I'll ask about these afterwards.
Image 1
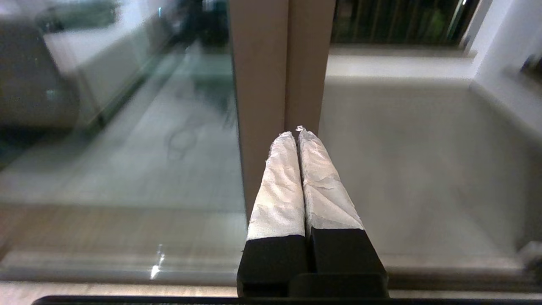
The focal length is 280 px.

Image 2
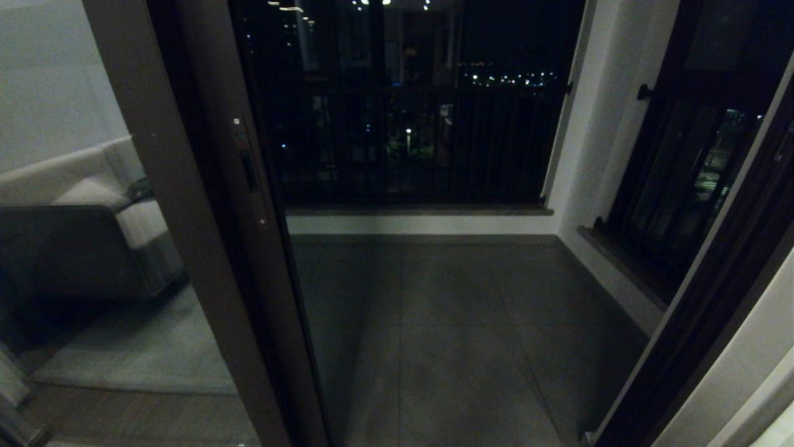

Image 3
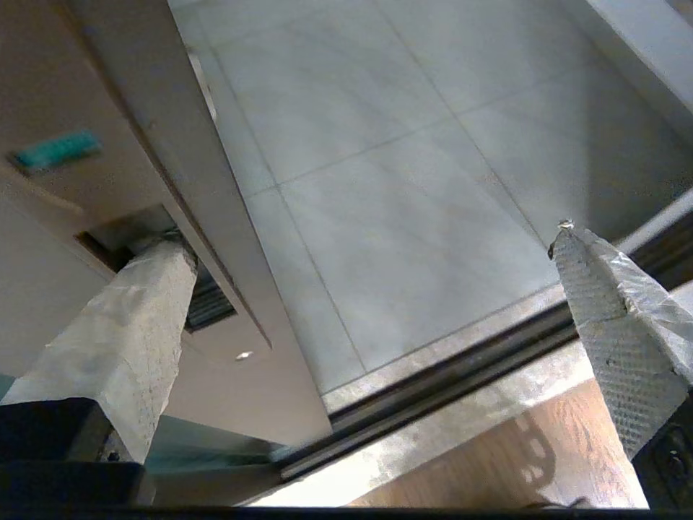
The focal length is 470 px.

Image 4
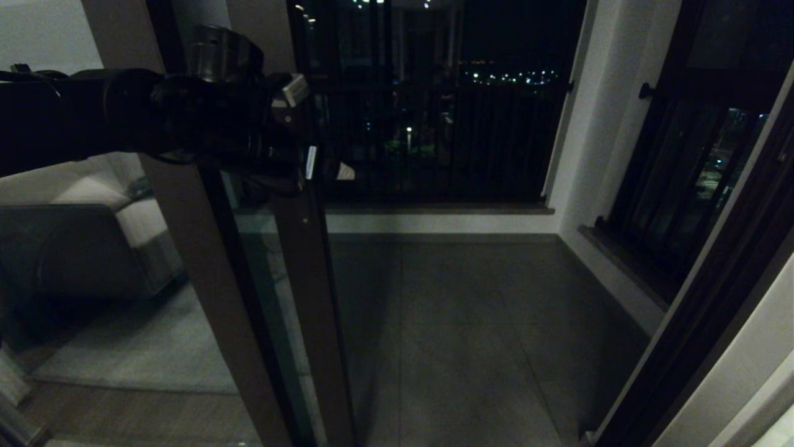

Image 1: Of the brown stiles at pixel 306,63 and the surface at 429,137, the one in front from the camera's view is the brown stiles at pixel 306,63.
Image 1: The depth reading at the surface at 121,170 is 4.4 feet.
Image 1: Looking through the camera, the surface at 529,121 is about 5.1 feet away.
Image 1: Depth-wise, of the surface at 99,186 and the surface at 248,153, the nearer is the surface at 248,153.
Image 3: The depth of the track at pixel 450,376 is 3.9 feet.
